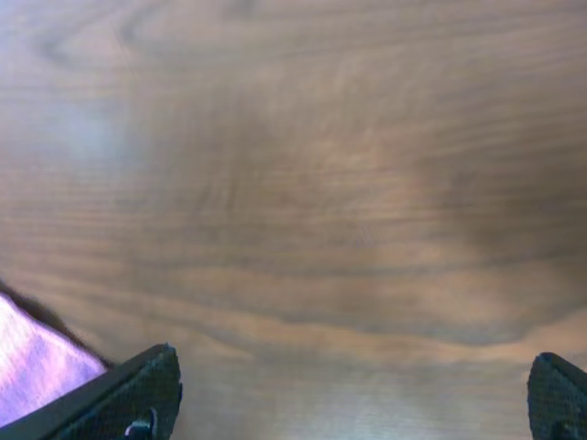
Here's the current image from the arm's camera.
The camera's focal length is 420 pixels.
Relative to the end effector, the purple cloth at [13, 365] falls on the left.
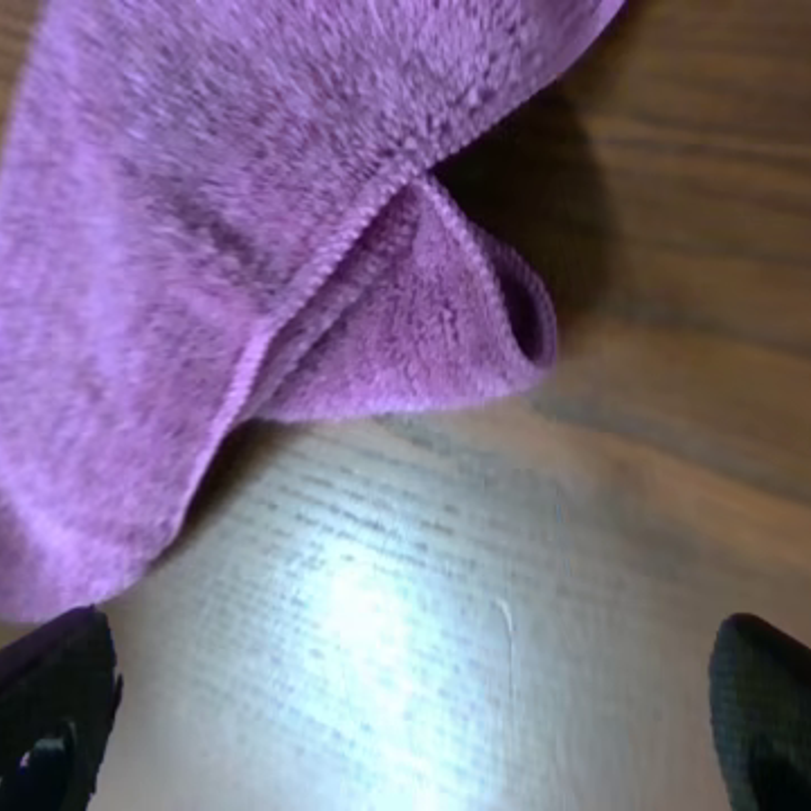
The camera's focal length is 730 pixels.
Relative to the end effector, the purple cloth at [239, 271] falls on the left.
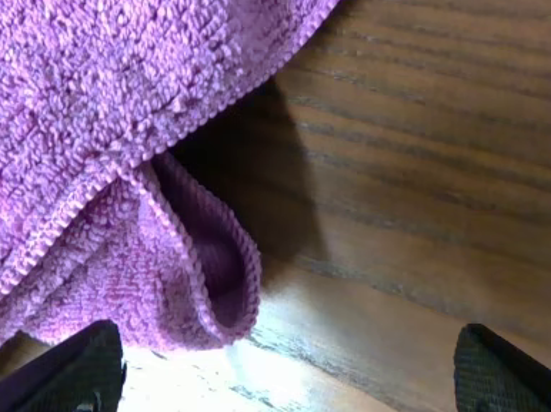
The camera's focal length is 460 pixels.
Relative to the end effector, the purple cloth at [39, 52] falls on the left.
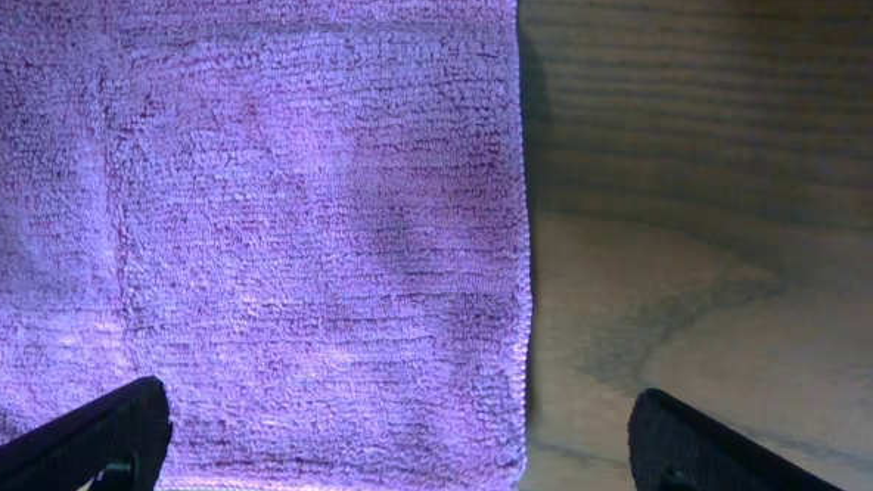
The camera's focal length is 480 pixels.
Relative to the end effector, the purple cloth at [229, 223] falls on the left.
